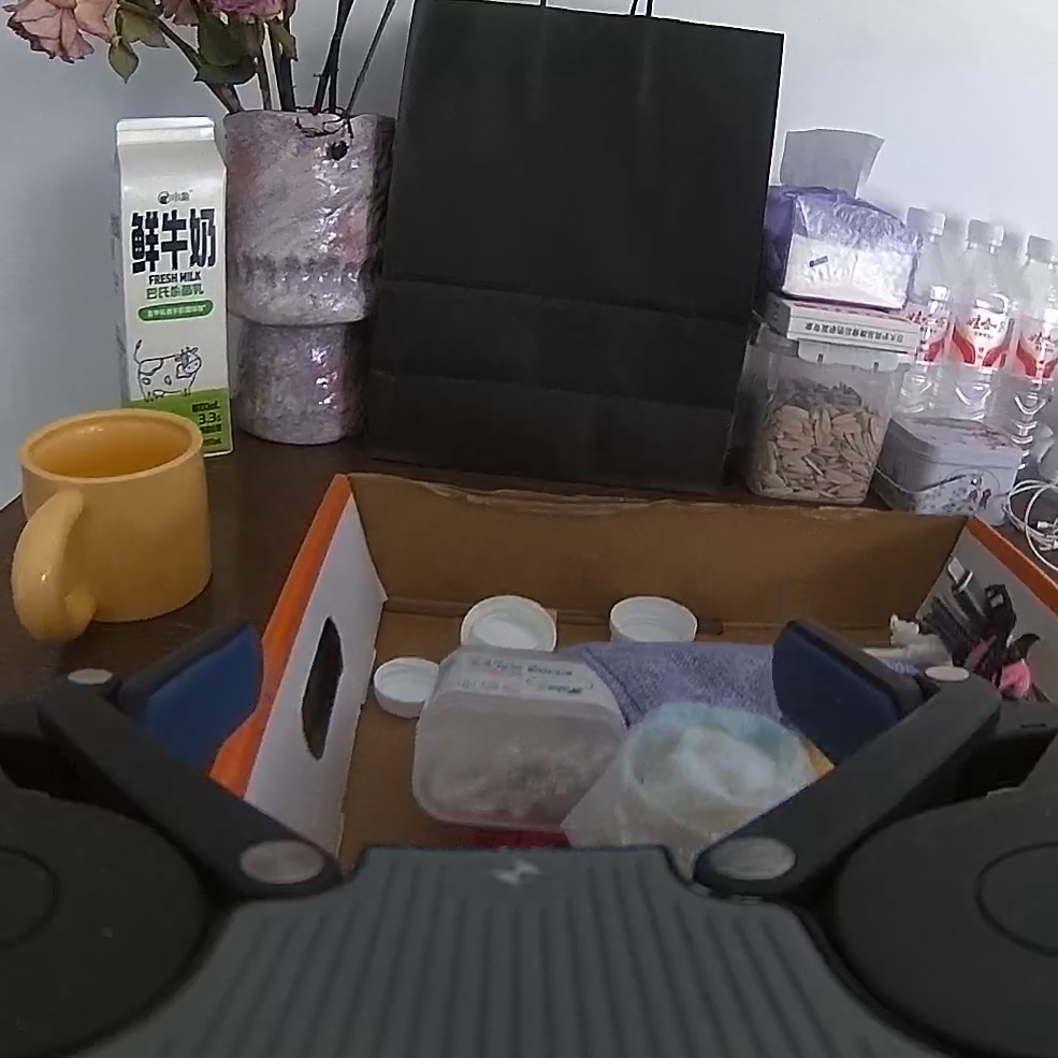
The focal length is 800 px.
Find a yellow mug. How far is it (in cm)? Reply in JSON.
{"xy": [115, 486], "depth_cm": 31.7}
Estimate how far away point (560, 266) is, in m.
0.53
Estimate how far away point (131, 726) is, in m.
0.08
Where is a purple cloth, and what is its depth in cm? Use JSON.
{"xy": [646, 676], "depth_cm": 25.6}
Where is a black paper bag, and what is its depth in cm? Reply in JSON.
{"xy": [580, 167], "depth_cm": 50.6}
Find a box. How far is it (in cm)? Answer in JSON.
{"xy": [169, 263], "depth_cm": 47.4}
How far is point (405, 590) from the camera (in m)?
0.38
